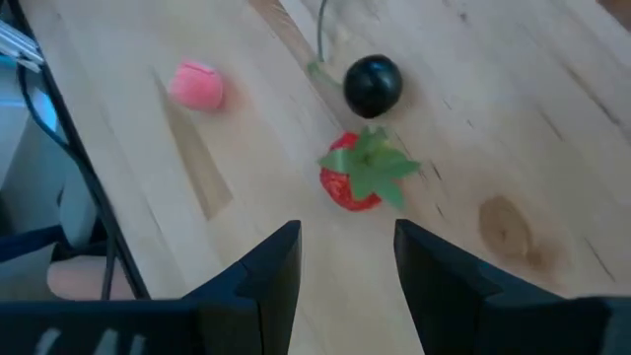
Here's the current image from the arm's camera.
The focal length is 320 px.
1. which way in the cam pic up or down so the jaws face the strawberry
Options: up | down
up
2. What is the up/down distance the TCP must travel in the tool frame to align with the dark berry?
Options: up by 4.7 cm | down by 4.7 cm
up by 4.7 cm
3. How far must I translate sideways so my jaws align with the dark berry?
right by 0.9 cm
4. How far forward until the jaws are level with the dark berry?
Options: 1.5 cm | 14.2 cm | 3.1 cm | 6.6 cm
3.1 cm
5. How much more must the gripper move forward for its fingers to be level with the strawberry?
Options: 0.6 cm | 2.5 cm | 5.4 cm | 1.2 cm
2.5 cm
